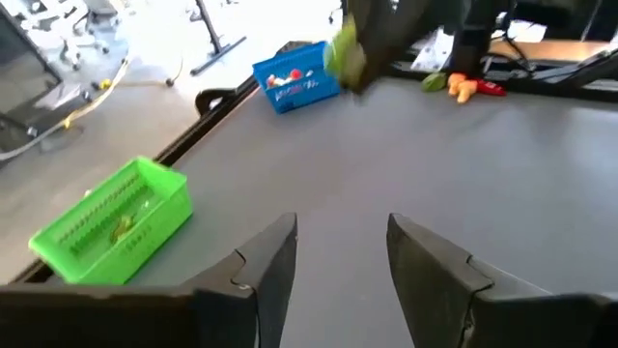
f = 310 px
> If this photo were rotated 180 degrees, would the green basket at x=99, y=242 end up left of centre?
no
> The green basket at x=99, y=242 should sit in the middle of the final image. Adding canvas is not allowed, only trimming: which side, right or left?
right
